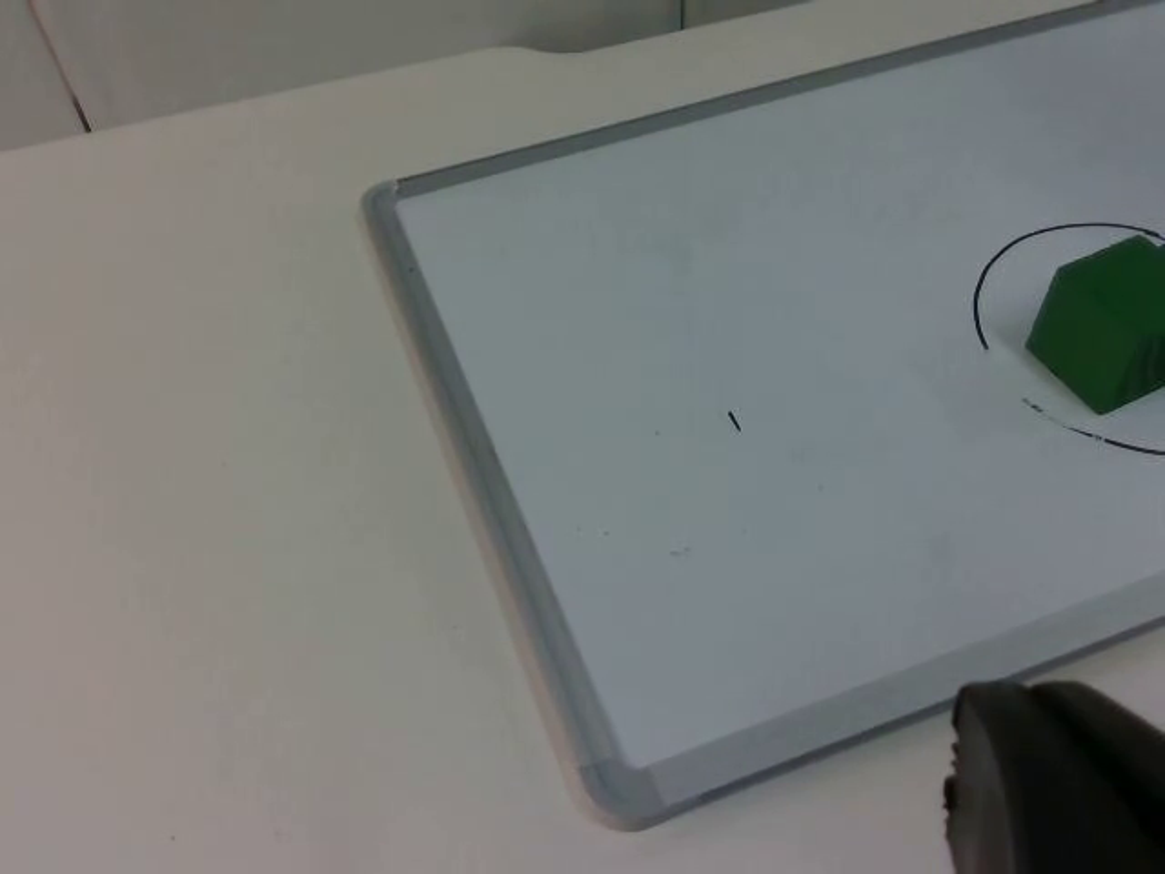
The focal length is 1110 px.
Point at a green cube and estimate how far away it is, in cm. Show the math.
Position in the image: (1098, 332)
Edges: (1095, 254), (1095, 412)
Span in the image = 412 - 254 = 158 px
Physical span ≈ 6.9 cm
Depth = focal length * physical span / span in the image = 1110 * 6.9 / 158 = 48.5 cm
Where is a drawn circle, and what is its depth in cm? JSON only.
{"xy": [1022, 241], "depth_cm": 57.8}
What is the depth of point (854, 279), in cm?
56.4
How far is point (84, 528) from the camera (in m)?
0.483
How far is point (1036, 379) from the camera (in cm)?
51.5
